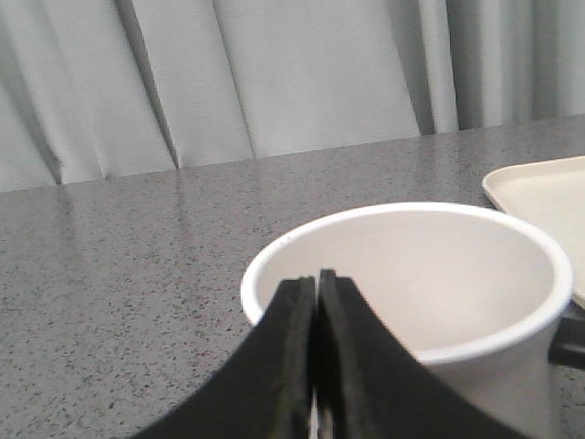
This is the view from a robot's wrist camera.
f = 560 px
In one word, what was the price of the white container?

Unknown

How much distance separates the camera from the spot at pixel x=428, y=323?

About 21 cm.

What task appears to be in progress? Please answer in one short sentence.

A gripper appears to be handling or approaching a white, open-topped container.

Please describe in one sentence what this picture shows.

A white, open-topped container is seen up close above a dark speckled surface, with dark gripper parts in the foreground, part of a pale cream object at the right, and a light grey pleated curtain or panel behind.

